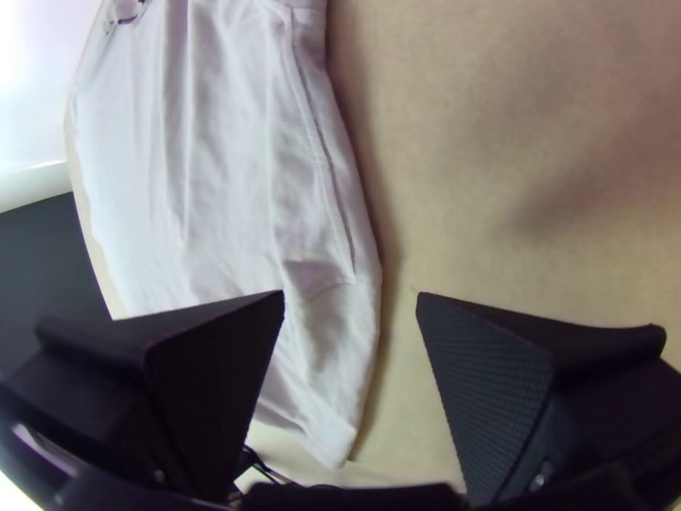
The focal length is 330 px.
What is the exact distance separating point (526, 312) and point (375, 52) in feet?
0.41

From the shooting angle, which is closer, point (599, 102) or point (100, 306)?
point (599, 102)

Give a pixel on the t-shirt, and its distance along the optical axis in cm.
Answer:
(231, 189), 19.9 cm

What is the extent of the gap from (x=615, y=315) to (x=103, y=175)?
0.58m

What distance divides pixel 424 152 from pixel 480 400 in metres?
0.09

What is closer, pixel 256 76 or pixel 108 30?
pixel 256 76

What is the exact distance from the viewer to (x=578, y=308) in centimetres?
10.4

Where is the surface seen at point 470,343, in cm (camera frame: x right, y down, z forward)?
(3.0, 2.1, 7.0)

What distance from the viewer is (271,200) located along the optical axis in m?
0.17

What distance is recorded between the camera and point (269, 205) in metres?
0.18

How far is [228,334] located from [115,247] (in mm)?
508

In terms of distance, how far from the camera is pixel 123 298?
52.9cm

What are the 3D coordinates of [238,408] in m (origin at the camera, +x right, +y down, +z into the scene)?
(-0.027, 0.041, 0.077)

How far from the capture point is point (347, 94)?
129 mm

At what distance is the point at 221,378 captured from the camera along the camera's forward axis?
0.07 meters

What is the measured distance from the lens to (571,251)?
3.92 inches

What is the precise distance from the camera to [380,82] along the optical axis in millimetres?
119

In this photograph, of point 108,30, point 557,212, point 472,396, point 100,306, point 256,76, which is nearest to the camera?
point 472,396
